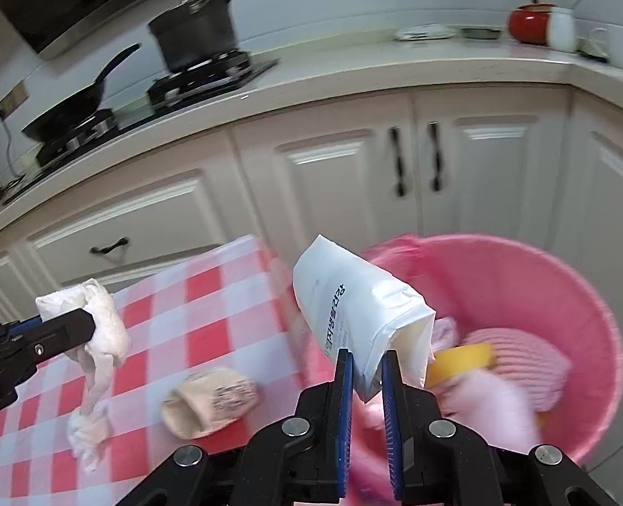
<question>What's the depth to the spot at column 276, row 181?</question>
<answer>Depth: 591 mm.</answer>
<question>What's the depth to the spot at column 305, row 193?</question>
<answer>Depth: 602 mm.</answer>
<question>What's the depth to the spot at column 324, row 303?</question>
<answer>Depth: 143 mm.</answer>
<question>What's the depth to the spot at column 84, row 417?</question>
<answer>Depth: 275 mm.</answer>
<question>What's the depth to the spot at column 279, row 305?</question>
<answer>Depth: 399 mm.</answer>
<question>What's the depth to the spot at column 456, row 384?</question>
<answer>Depth: 253 mm.</answer>
